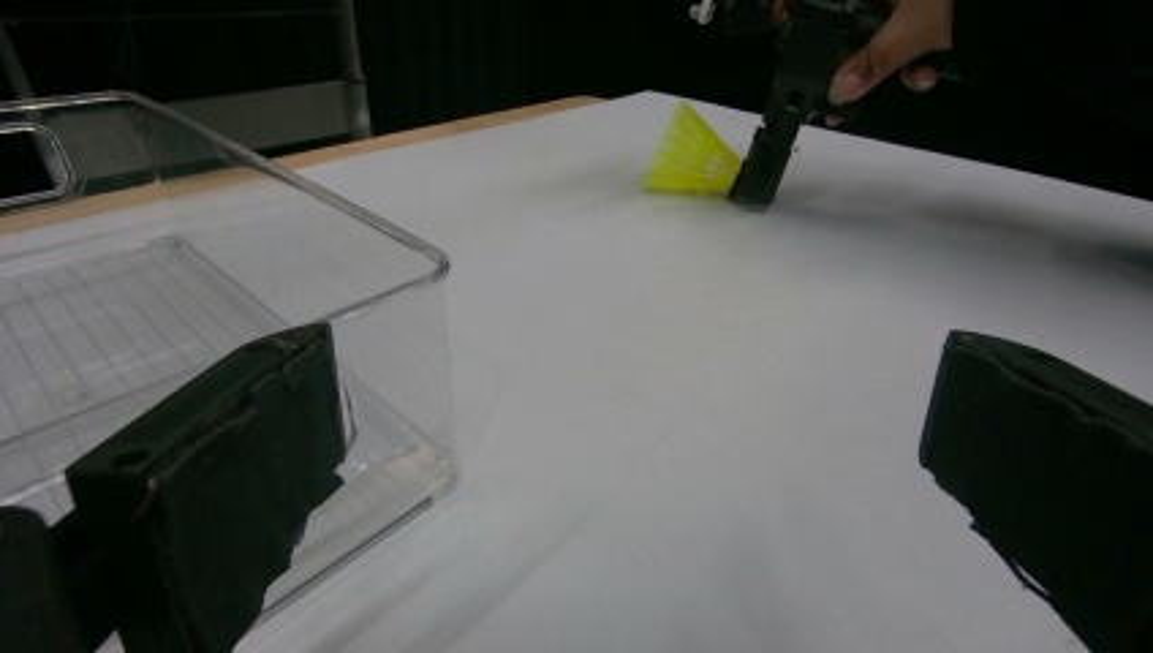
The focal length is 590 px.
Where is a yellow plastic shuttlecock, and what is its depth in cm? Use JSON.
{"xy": [694, 170], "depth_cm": 41.4}
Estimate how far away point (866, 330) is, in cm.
28.6
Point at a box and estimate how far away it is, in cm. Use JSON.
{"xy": [180, 251], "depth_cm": 31.4}
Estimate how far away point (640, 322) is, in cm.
28.1
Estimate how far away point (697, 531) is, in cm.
18.2
